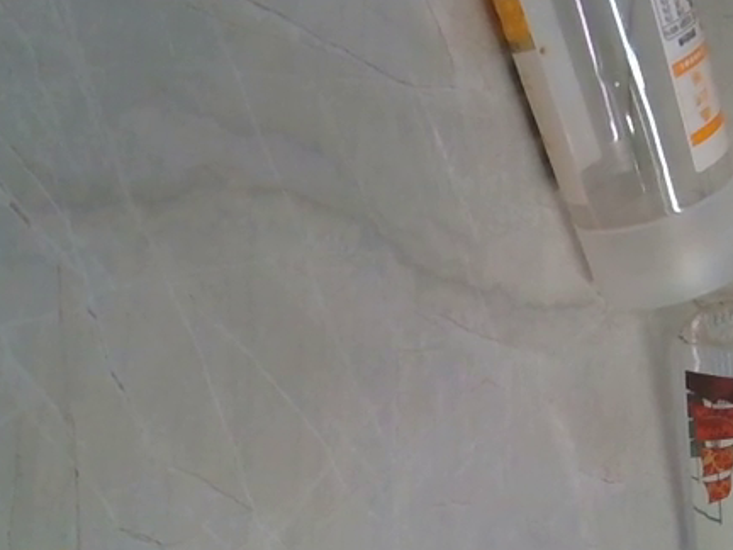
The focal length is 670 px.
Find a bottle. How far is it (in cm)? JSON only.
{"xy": [594, 7], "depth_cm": 19.6}
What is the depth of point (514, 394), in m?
0.237
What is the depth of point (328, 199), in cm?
18.1
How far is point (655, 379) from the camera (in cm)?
30.7
